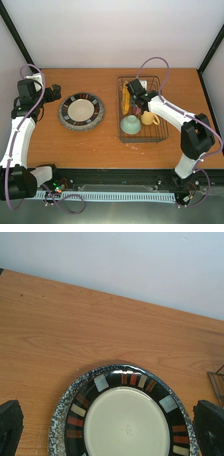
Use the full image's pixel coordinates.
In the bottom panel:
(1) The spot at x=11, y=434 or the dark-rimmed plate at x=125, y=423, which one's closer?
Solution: The spot at x=11, y=434.
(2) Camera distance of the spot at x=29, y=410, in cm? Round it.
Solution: 31 cm.
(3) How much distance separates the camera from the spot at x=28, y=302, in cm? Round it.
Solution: 43 cm.
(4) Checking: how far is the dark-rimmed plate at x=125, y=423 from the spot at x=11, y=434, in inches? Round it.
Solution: 11 in.
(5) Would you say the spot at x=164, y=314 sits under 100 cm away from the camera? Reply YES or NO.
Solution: YES.
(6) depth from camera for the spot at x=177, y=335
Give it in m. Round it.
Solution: 0.52 m.
